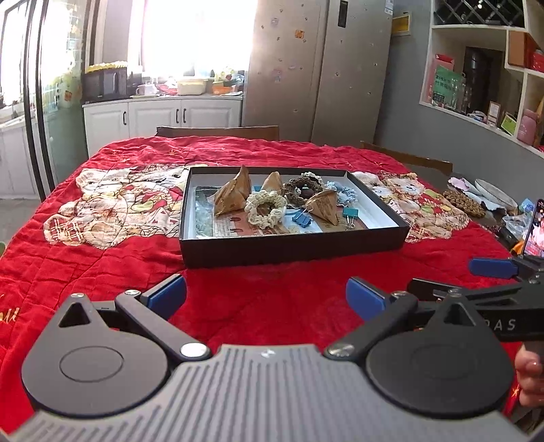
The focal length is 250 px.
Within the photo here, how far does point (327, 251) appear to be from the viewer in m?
0.32

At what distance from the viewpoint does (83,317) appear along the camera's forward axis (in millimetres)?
71

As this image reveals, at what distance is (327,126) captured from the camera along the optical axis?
154.7cm

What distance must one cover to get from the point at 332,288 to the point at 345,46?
1581 millimetres

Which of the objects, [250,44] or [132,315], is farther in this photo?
[250,44]

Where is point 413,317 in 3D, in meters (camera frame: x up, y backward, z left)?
(-0.039, -0.081, -0.056)

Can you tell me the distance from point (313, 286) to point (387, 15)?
1.84 metres

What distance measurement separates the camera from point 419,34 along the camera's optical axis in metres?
1.06

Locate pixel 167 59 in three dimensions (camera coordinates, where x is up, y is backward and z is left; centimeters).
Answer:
(143.4, -185.8, 93.0)

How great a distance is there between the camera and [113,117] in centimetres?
163.7

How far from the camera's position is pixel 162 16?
162.7 cm

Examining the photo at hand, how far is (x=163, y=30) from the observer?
170.8 cm

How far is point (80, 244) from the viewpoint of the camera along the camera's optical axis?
10.99 inches

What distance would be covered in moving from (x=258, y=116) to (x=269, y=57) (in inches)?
14.96

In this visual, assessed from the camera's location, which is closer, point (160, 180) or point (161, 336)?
point (161, 336)

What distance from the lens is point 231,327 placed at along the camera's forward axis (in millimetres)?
219

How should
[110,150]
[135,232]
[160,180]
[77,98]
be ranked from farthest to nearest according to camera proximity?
[77,98], [110,150], [160,180], [135,232]

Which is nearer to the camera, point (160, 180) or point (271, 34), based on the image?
point (160, 180)

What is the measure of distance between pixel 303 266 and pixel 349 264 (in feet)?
0.21

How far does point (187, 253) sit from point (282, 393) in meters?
0.24

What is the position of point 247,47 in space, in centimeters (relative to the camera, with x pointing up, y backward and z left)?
(109.4, -137.3, 13.9)

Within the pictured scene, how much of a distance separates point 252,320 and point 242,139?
577mm

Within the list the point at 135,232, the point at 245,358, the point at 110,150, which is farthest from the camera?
the point at 110,150
